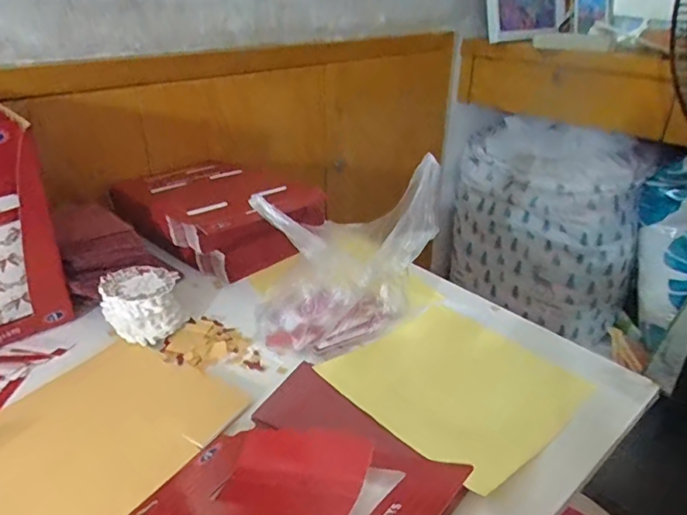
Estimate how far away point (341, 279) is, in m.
0.529
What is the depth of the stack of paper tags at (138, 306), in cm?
61.1
